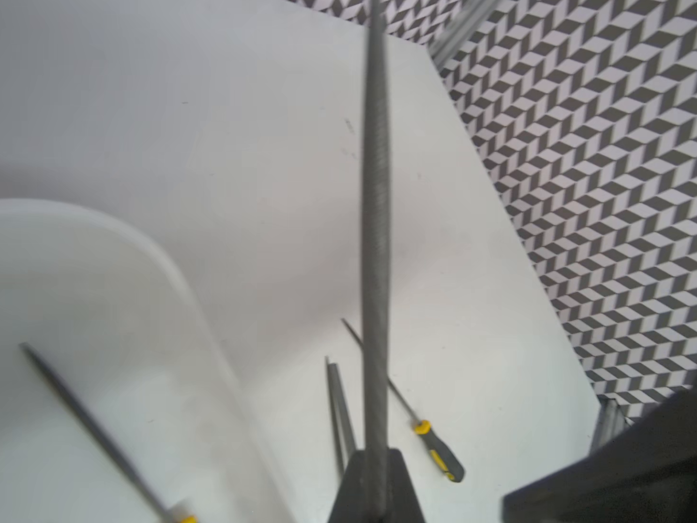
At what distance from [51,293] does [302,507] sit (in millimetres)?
202

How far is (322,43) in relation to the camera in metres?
0.455

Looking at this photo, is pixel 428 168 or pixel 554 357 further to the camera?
pixel 554 357

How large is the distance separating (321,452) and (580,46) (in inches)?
26.84

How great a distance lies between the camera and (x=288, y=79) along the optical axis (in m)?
0.385

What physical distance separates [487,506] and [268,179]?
0.392 meters

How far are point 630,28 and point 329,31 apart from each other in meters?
0.452

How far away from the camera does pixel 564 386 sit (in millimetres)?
552

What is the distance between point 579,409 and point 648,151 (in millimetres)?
417

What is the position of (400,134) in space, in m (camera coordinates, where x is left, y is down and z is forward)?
(-0.082, -0.182, 0.498)

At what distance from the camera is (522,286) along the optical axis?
23.17 inches

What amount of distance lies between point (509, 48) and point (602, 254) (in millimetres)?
394

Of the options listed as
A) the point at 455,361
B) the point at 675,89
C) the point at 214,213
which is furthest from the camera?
the point at 675,89

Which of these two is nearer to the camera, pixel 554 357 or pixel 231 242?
pixel 231 242

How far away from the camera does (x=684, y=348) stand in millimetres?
546

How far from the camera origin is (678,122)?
0.479 meters

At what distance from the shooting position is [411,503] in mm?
67

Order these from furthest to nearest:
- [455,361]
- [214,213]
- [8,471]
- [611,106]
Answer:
[611,106] → [455,361] → [214,213] → [8,471]

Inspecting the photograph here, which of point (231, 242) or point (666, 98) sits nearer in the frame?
point (231, 242)

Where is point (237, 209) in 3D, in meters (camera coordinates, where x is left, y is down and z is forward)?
(0.096, -0.042, 0.279)

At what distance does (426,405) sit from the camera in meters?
0.334

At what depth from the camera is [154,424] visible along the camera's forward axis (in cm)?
18.9

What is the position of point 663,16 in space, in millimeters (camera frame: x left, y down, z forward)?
(-452, -331, 461)
